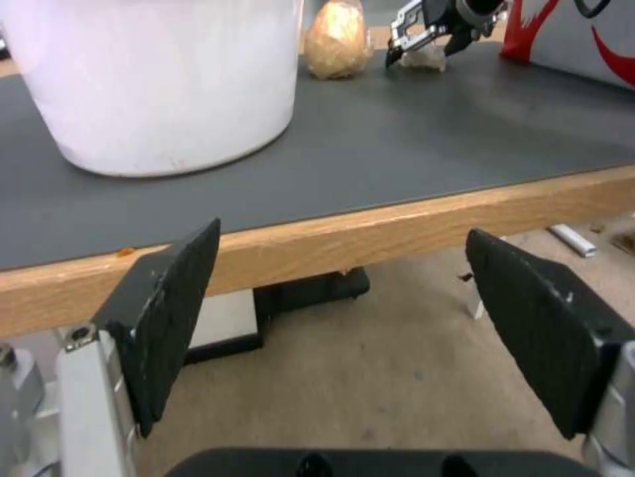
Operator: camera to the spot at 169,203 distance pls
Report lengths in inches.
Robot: 7.5 inches
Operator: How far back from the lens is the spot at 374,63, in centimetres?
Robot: 45.4 centimetres
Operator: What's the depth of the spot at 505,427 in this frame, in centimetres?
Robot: 91.8 centimetres
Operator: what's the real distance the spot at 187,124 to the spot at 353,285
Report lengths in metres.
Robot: 1.114 metres
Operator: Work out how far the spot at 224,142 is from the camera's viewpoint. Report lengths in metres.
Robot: 0.214 metres
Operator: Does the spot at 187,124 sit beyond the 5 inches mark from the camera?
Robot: yes
